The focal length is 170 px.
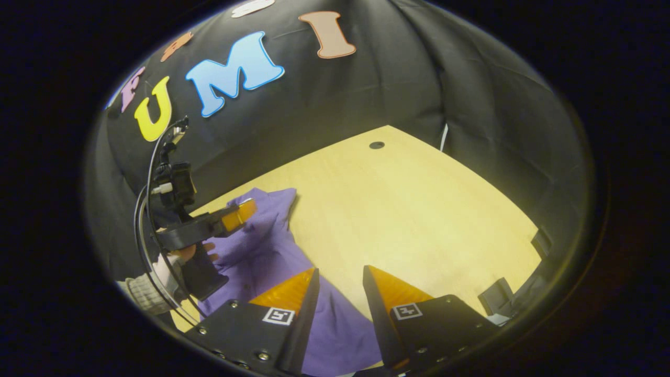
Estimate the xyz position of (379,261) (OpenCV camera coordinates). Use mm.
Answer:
(74, 131, 256)

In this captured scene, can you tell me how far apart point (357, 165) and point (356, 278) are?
364 millimetres

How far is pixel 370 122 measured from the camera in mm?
626

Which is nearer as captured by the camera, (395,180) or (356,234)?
(356,234)

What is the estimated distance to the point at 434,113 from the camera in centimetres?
60.7

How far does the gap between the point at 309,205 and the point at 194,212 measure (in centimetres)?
70.1

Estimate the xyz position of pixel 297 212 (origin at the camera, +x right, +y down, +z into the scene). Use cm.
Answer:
(-9.9, 5.7, 41.9)

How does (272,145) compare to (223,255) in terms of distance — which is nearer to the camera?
(223,255)

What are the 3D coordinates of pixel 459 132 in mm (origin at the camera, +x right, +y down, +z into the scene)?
(541, -298, 547)

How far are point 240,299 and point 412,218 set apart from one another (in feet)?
1.326

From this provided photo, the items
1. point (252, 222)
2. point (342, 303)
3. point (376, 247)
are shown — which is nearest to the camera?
point (342, 303)

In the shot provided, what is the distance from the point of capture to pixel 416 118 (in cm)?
62.7

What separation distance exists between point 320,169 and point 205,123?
19.67 inches

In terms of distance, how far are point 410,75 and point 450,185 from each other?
0.545 m

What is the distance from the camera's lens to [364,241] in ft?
0.972

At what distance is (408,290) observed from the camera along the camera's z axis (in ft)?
0.306

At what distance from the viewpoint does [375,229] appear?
0.310 meters

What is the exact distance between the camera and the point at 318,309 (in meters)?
0.205

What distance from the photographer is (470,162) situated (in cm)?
56.1

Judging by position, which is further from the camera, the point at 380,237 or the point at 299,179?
the point at 299,179

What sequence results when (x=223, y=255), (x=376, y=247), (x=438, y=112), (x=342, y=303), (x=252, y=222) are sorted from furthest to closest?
(x=438, y=112) > (x=252, y=222) > (x=223, y=255) > (x=376, y=247) > (x=342, y=303)

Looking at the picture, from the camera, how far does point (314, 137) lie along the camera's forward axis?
0.620 m
